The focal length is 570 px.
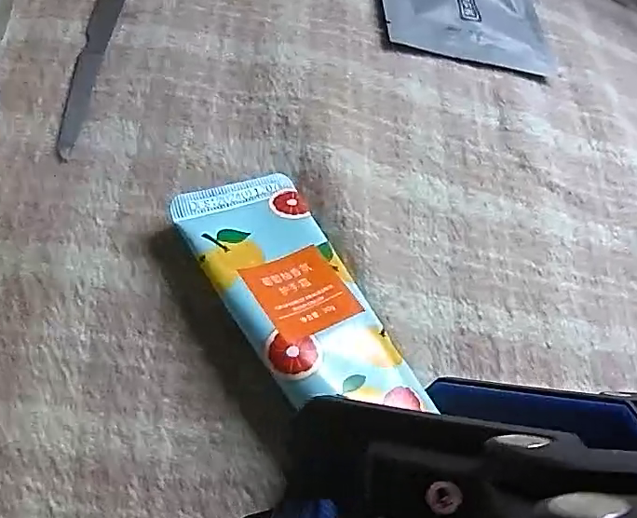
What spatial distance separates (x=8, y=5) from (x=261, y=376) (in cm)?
15.2

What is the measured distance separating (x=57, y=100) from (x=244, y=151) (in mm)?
62

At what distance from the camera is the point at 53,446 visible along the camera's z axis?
120 millimetres

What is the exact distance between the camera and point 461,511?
3.09 inches

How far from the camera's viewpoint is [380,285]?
0.525 feet

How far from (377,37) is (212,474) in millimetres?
161

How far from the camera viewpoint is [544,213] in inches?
7.41

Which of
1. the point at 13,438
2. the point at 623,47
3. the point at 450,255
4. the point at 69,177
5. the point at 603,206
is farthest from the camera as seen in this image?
the point at 623,47

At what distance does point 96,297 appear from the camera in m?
0.14

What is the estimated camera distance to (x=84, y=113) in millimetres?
159

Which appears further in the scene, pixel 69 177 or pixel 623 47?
pixel 623 47

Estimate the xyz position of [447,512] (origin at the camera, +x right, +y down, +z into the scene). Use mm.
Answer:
(19, 39, 80)

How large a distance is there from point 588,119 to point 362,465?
190 mm

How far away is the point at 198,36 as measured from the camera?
182mm

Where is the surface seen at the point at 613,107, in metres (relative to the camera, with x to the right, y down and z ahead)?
(0.130, -0.072, 0.228)

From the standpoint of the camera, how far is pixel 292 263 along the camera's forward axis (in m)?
0.14

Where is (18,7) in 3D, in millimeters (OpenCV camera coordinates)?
(-111, -89, 170)

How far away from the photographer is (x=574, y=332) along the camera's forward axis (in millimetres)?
170

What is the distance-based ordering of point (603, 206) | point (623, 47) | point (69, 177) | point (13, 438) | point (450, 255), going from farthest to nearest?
point (623, 47), point (603, 206), point (450, 255), point (69, 177), point (13, 438)

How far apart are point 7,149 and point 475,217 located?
0.15 meters

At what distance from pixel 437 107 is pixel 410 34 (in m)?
0.04

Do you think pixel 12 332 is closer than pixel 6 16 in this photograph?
Yes

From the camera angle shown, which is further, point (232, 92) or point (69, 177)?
point (232, 92)
